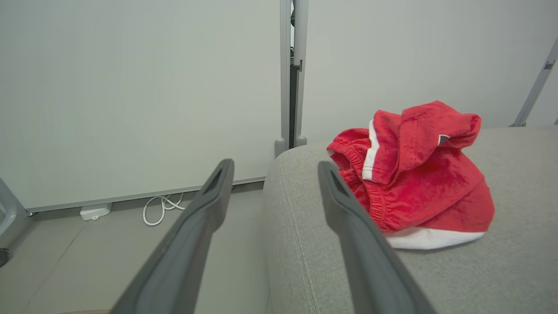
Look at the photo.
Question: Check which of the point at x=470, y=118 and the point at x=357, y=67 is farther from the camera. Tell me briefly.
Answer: The point at x=357, y=67, I'd say.

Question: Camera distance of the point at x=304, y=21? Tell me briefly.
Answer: 586 millimetres or so.

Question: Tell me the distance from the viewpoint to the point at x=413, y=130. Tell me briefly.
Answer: Approximately 243 millimetres.

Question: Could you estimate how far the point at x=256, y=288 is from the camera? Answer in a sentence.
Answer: It's about 553 millimetres away.

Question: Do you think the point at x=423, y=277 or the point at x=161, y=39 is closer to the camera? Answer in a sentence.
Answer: The point at x=423, y=277 is closest.

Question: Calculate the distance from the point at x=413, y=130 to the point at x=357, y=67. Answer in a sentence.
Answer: My estimate is 513 millimetres.

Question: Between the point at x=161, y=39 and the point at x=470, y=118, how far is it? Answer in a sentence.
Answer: I'd say 662 millimetres.

